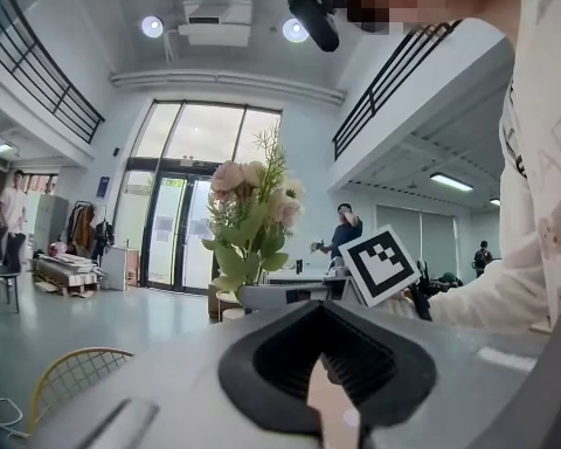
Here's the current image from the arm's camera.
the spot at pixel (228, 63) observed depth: 3.24 meters
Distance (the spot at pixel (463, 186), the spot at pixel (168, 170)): 5.66 meters
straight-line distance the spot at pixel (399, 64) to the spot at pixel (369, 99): 0.72 meters
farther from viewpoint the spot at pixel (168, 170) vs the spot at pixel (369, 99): The spot at pixel (168, 170)
